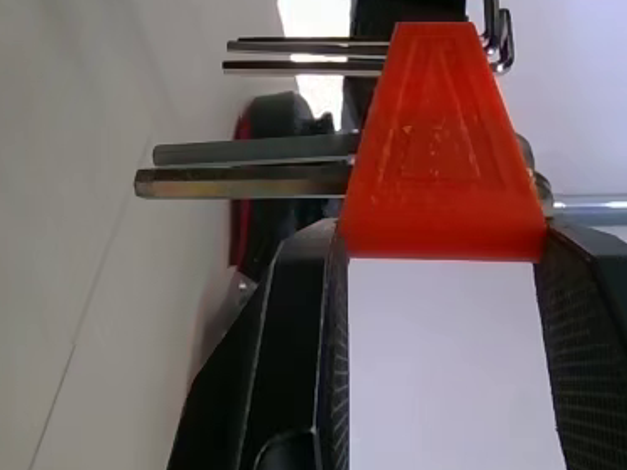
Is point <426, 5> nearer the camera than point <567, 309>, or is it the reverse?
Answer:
point <567, 309>
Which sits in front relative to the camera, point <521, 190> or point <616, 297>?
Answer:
point <616, 297>
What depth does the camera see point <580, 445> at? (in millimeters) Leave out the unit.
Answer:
76
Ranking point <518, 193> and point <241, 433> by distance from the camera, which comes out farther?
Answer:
point <518, 193>
